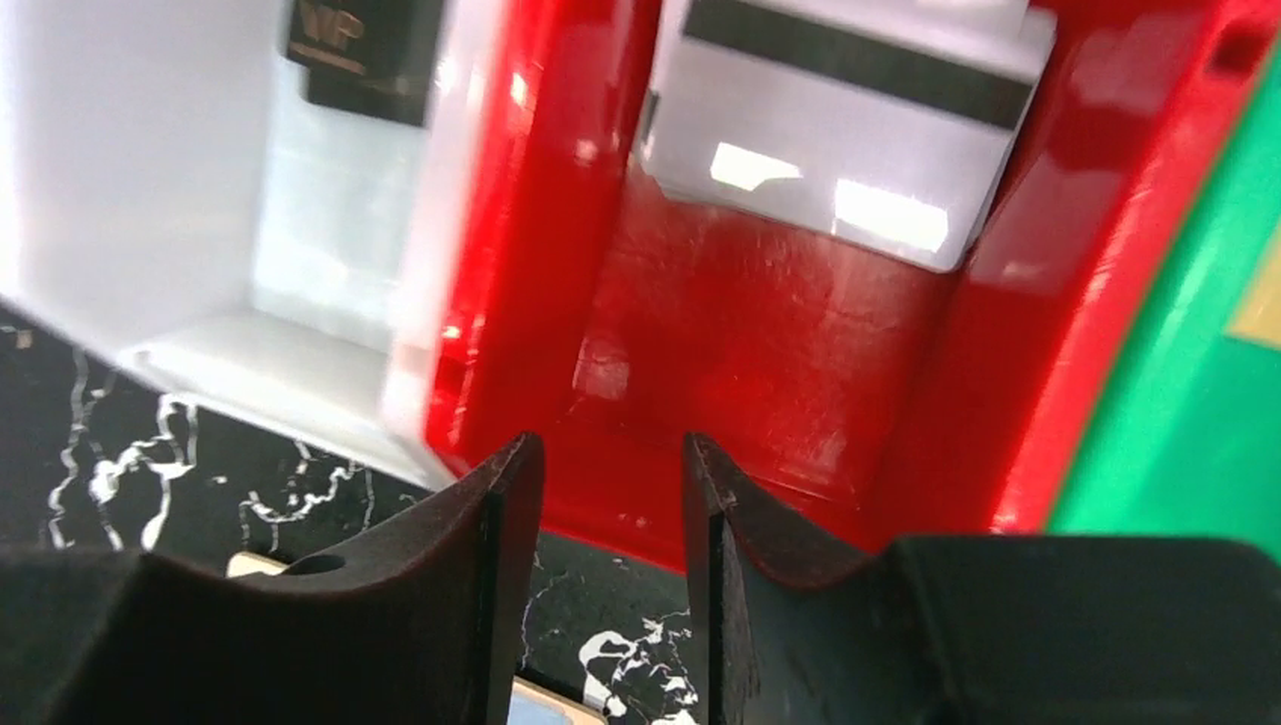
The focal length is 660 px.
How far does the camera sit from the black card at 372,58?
approximately 200 mm
